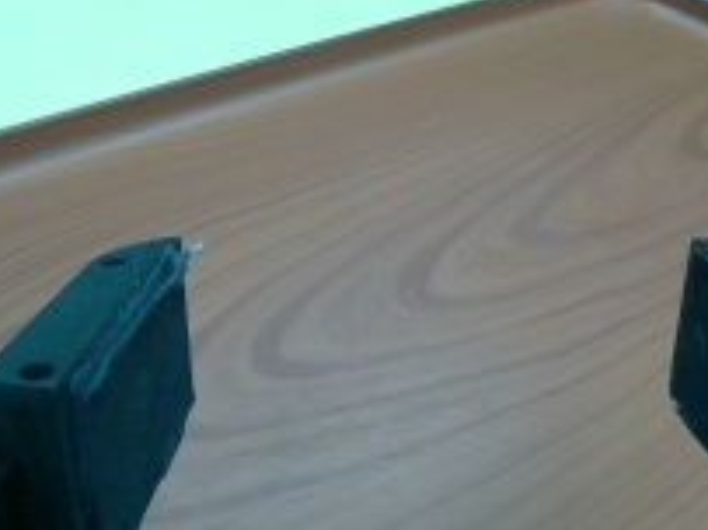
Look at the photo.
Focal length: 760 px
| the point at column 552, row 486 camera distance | 0.173m |
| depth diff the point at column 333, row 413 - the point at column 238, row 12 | -0.162m |
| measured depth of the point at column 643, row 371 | 0.201m |
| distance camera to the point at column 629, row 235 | 0.242m |
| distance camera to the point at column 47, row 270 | 0.214m |
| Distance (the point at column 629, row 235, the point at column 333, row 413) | 0.119m |
